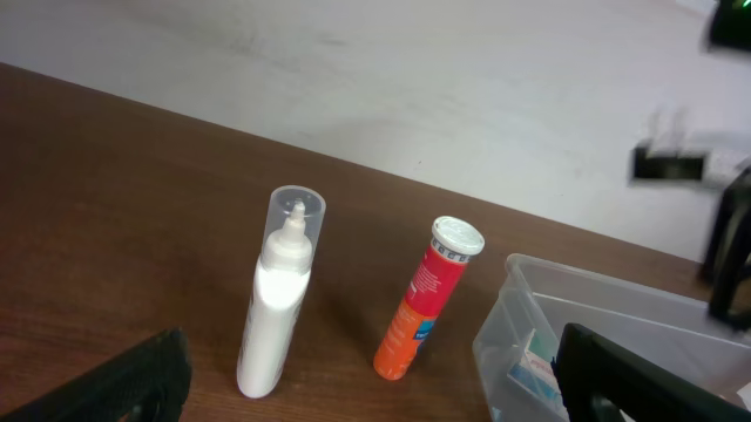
Input: Which way does the container seen at 554,294 have to go in the picture to reach the white bottle? Up or down?
Output: up
Input: Which side of the image would the container seen at 554,294 move toward on its way to the white bottle, the left or the right?
Output: left
Input: Does the white bottle lie closer to the camera than the container seen at 554,294, or farther from it?
Output: closer
Input: Would the white bottle be too wide to fit between fingers spread 60mm apart? True or false?
Output: false
